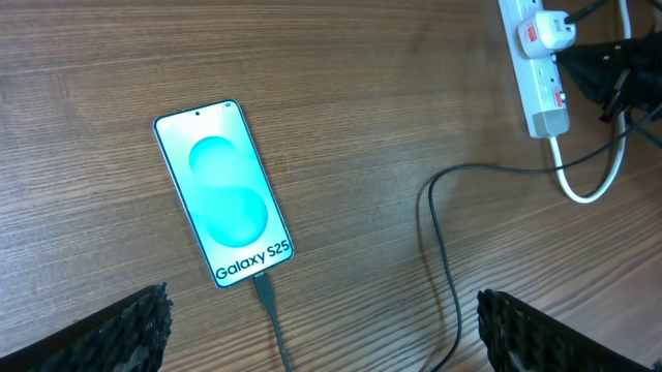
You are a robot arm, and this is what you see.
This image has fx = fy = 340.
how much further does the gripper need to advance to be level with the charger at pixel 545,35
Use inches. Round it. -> Around 14 in
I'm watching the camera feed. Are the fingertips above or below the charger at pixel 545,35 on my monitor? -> Below
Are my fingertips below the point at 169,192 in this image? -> Yes
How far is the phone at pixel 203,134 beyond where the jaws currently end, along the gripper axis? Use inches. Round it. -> Around 8 in
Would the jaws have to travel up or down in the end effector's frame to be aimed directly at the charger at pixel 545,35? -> Up
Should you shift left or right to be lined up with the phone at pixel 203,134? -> Left
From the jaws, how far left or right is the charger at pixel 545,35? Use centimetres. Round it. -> Right: 25 cm
